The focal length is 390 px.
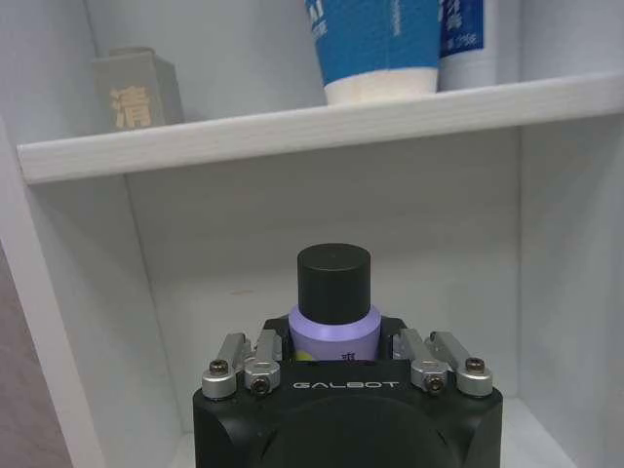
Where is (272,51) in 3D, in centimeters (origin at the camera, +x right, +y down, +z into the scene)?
(-2.6, -11.9, 24.1)

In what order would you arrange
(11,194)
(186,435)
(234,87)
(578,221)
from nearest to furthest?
1. (11,194)
2. (578,221)
3. (234,87)
4. (186,435)

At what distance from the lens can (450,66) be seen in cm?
20.6

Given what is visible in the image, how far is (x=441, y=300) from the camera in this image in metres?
0.282

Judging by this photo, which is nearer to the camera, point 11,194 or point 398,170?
point 11,194

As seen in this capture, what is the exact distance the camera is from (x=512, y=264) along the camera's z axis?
27.4 centimetres

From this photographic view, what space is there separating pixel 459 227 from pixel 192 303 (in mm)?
200

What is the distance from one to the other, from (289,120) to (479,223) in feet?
0.552

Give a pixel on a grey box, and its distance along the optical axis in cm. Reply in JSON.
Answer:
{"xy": [136, 88], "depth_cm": 18.9}

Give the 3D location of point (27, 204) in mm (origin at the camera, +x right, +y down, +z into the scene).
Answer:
(-127, -16, 169)

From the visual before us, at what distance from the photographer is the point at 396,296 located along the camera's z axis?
0.281m

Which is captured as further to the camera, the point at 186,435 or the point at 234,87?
the point at 186,435

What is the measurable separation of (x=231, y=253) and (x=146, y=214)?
0.211ft

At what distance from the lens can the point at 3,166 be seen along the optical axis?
16.3 centimetres

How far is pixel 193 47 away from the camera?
240 mm

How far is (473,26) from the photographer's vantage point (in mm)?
195

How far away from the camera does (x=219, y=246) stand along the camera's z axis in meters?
0.272

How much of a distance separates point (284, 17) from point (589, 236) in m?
0.219

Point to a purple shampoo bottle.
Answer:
(332, 327)
